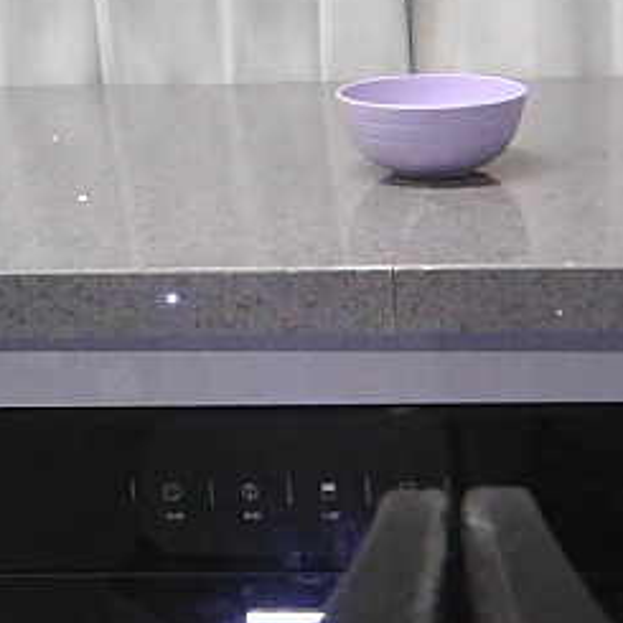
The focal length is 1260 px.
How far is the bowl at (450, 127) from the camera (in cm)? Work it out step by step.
Physical size ~ 11.3 cm
Edges: (349, 127), (517, 127)
Size in the image = 517 - 349 = 168 px
Distance = focal length * physical size / size in the image = 1260 * 11.3 / 168 = 84.8 cm
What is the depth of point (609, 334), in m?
0.702
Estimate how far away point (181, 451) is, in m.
0.748
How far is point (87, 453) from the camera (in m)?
0.753
